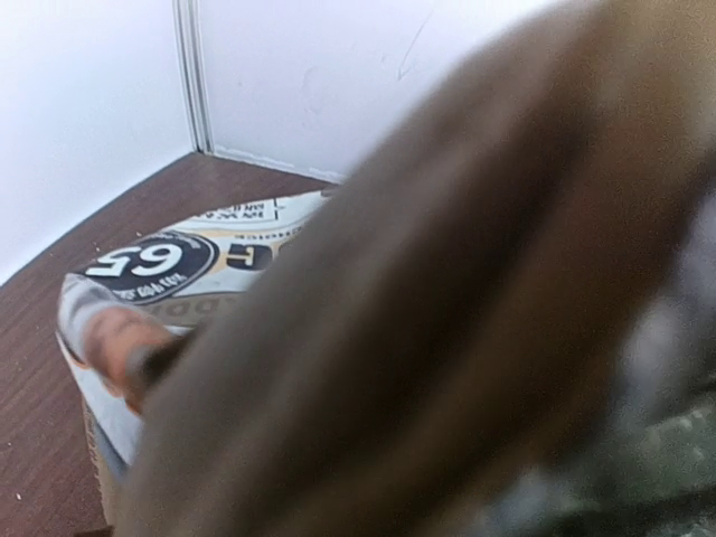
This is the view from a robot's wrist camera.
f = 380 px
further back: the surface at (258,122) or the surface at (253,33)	the surface at (258,122)
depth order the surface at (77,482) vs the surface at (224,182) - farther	the surface at (224,182)
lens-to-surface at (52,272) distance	14 inches
